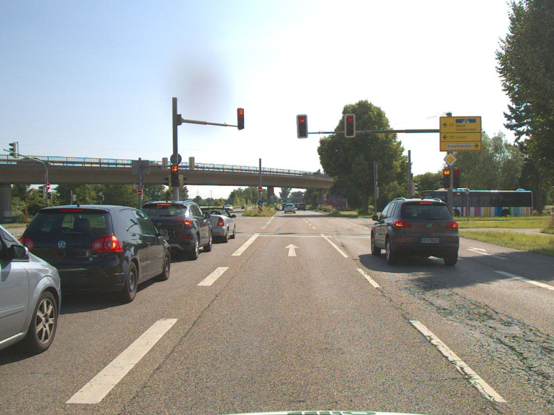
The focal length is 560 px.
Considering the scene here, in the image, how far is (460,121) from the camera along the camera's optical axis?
109ft

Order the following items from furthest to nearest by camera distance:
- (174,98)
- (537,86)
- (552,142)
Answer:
(174,98), (552,142), (537,86)

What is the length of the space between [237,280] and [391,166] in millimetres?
63648

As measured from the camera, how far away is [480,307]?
328 inches

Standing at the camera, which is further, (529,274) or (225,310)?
(529,274)

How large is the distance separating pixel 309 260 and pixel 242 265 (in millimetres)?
2187

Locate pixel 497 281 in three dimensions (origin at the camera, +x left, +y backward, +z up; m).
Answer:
(-4.48, -11.20, -1.43)

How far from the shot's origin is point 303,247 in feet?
64.1

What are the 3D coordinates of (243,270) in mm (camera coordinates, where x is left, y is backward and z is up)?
(749, -12675, -1366)

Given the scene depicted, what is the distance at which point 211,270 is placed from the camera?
12780 mm

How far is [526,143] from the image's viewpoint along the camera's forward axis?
21.1m

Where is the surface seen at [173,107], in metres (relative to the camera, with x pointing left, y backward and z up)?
(5.41, -29.48, 4.98)

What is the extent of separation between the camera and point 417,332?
6.55m

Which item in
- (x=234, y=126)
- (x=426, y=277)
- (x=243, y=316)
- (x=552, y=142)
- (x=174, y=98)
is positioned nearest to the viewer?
(x=243, y=316)

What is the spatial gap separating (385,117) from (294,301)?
71.7 meters

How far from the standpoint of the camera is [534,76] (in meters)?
18.8

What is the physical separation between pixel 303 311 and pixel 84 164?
74.4 metres

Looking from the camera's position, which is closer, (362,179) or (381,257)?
(381,257)

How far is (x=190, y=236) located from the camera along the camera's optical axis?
47.8 ft

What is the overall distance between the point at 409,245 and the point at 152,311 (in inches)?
296

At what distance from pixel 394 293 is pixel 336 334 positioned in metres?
3.34

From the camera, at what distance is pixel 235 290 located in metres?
9.76

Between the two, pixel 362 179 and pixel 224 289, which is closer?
pixel 224 289
